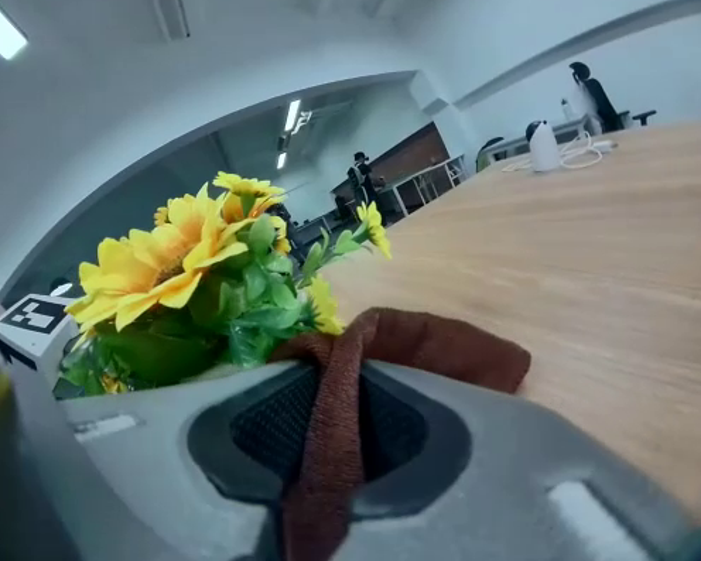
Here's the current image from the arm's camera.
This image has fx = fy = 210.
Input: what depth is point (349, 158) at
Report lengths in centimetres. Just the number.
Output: 492.8
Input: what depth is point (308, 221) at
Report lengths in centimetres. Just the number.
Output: 552.8
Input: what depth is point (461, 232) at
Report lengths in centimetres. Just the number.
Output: 32.4
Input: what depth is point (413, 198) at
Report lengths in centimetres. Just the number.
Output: 406.1
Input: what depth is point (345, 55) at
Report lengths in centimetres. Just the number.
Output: 167.3
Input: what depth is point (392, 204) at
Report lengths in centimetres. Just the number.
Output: 466.4
